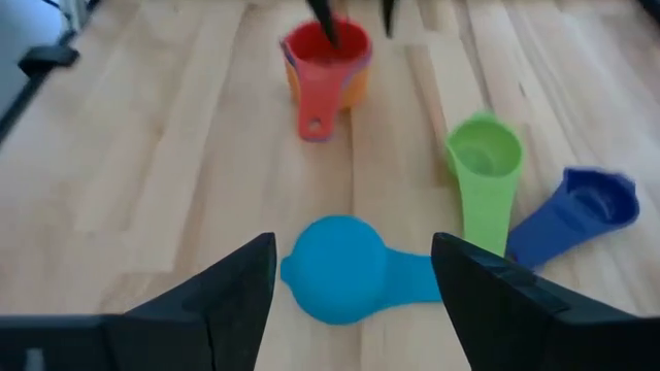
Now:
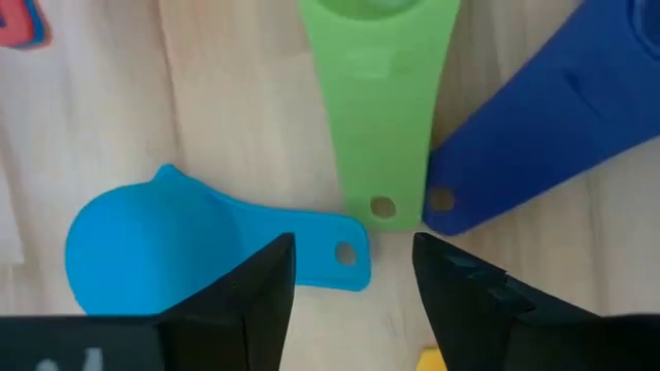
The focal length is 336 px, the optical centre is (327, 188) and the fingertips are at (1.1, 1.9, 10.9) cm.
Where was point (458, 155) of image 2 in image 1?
[519, 235]
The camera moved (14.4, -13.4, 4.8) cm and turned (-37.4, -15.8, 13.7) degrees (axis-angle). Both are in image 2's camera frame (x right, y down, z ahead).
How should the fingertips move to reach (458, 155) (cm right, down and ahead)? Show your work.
Match in image 1: (519, 235)
Lens distortion: small
Corrected for the turn = (519, 235) rotated by (37.4, 15.8, -13.7) degrees = (715, -117)
Shift in y = -117 - 155 = -272 px
Pixels from centre = -117 - 188 = -305 px
Depth = (focal length * move down - pixels from centre * move ahead) / shift = (336 * (-13.4) - (-305) * 4.8) / (-272) = (-4502.4 - (-1464)) / (-272) = -3038.4 / (-272) = 11.2 cm
Right of the camera = (x - centre x) * depth / focal length = (458 - 327) * 11.2 / 336 = 4.4 cm
Down from the camera = (y - centre y) * depth / focal length = (155 - 188) * 11.2 / 336 = -1.1 cm
From the fingertips = (right, down, depth) - fingertips = (4.4, -1.1, 11.2) - (1.1, 1.9, 10.9) = (3.3, -3.0, 0.3) cm
Between the fingers? no
